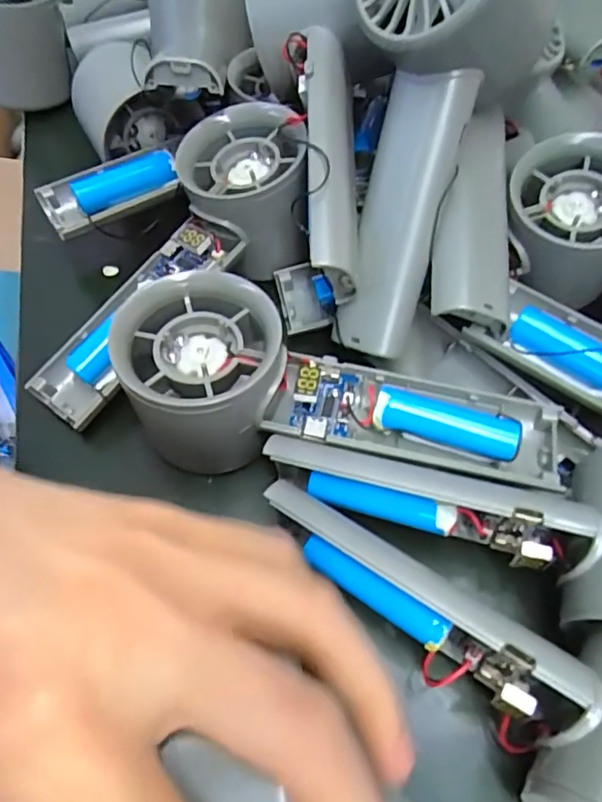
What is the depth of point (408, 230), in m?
0.207
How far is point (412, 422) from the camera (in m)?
0.189
